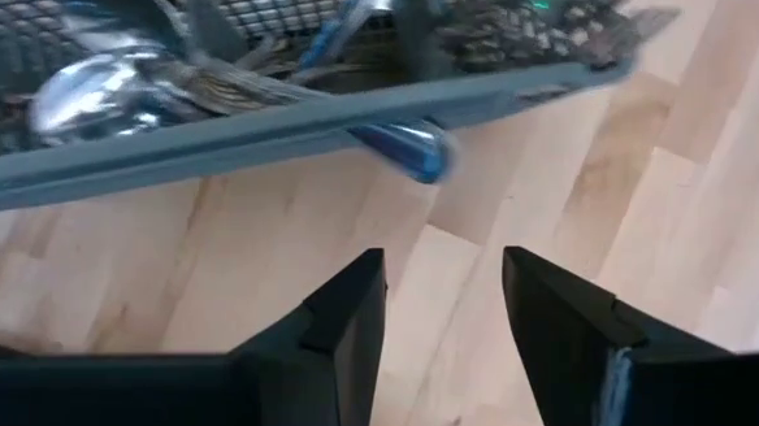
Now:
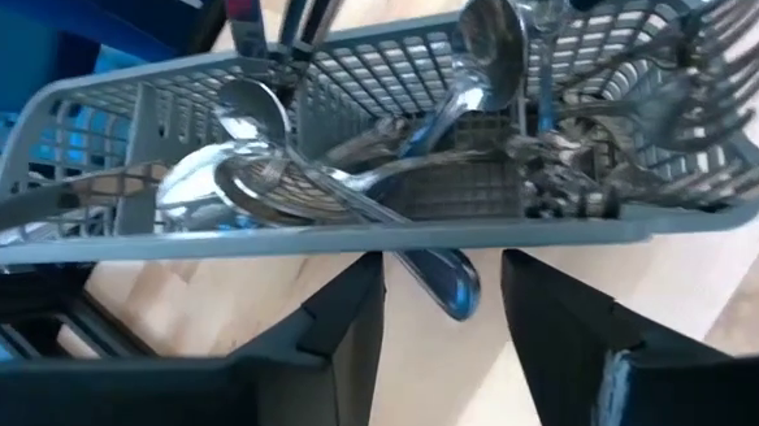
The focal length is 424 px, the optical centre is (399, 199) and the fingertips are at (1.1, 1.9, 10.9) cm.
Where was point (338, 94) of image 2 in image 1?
[216, 6]
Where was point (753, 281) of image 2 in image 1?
[592, 154]
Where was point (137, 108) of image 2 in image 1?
out of view
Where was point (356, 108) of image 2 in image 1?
[235, 25]
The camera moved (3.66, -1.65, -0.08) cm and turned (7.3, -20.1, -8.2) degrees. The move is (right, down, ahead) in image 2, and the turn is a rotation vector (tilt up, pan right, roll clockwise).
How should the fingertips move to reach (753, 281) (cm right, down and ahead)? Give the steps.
In image 1: (592, 154)
Lens distortion: small
Corrected for the turn = (592, 154) rotated by (-7.3, 20.1, 8.2) degrees = (818, 252)
Shift in x = 818 − 753 = 65 px
Pixels from centre = 818 − 399 = 419 px
Depth = (focal length × move right − pixels from centre × move ahead) ÷ shift = (424 × 3.66 − 419 × (-0.08)) ÷ 65 = (1551.84 − (-33.52)) ÷ 65 = 1585.36 ÷ 65 = 24.4 cm
Right of the camera ≈ 20.6 cm
Down from the camera ≈ 4.8 cm
From the fingertips = (right, down, depth) − fingertips = (20.6, 4.8, 24.4) − (1.1, 1.9, 10.9) = (19.5, 2.9, 13.5) cm
Would the fingertips close on that exact spot? no
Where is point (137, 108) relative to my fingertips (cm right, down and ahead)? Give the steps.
In image 1: out of view, so can't triangulate
Depth ≈ 21.5 cm
Right of the camera ≈ -13.5 cm
Down from the camera ≈ -4.6 cm
From the fingertips = (right, down, depth) − fingertips = (-13.5, -4.6, 21.5) − (1.1, 1.9, 10.9) = (-14.6, -6.5, 10.6) cm
Would the fingertips close on that exact spot? no
